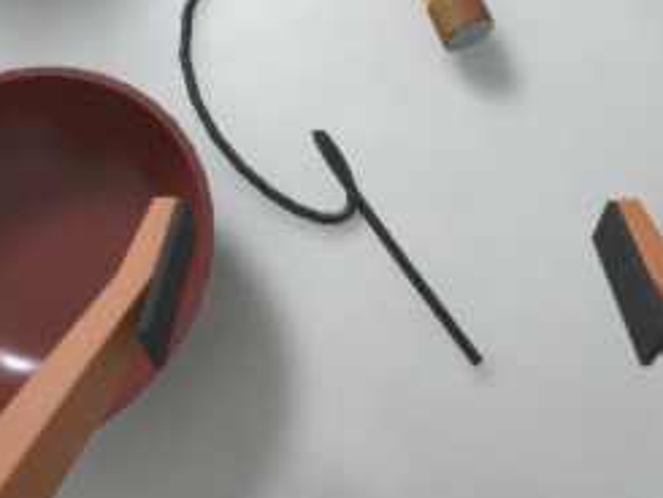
Which is nearer to the camera, would you say: pixel (12, 85) or pixel (388, 31)?
=> pixel (12, 85)
What depth does the camera see pixel (317, 280) at?
=> 18.1 centimeters
Roughly how far is pixel (12, 85) from pixel (523, 326) in the actual scene?
=> 16.6 centimeters
From this vantage point, how far off is pixel (523, 326)?
=> 17.4 centimeters
